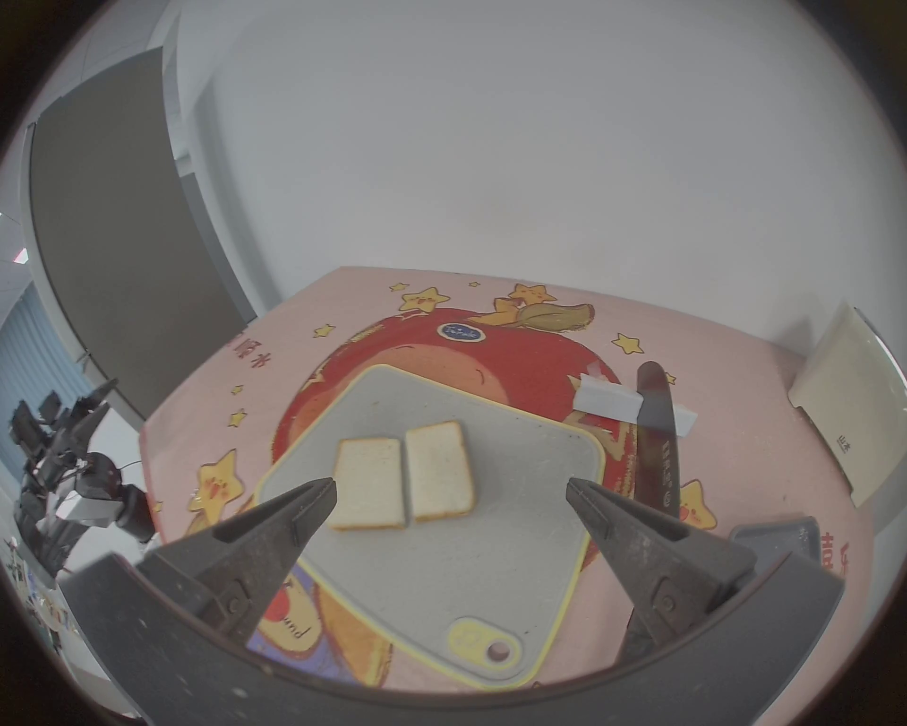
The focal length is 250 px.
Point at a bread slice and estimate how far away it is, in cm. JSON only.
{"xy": [442, 490], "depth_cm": 16.2}
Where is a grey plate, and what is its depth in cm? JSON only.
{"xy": [458, 588], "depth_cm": 12.1}
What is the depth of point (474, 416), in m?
0.218
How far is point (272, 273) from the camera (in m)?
0.765
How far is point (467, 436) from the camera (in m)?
0.205
